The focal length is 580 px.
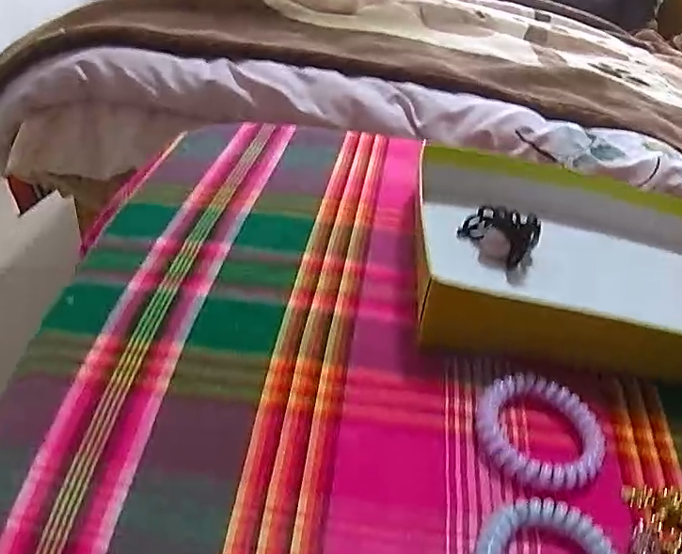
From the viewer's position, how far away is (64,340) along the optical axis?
0.756ft

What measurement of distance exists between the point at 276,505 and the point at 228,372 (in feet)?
0.206

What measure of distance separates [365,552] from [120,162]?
65.9 centimetres

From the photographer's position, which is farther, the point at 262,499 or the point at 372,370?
the point at 372,370

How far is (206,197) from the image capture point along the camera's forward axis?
335 millimetres

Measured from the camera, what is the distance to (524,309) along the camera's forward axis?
0.223 meters

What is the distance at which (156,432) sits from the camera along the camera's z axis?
0.195 metres

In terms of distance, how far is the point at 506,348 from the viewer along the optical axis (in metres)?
0.237

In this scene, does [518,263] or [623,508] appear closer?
[623,508]

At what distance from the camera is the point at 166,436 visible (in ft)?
0.636

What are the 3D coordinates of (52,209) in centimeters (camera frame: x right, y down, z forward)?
(-71.6, -21.3, 132.7)

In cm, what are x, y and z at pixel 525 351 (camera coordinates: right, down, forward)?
(7.8, 3.0, 23.7)

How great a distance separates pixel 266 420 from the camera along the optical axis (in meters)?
0.204

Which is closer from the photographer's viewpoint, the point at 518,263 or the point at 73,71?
the point at 518,263

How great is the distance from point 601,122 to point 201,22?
0.574 meters

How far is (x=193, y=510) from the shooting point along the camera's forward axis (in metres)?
0.171

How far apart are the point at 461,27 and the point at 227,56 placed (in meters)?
0.556

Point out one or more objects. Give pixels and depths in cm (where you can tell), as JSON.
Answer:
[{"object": "black hair tie", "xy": [506, 226]}, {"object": "lilac spiral tie", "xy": [540, 433]}, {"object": "yellow-green tray", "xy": [642, 347], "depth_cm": 22.7}]
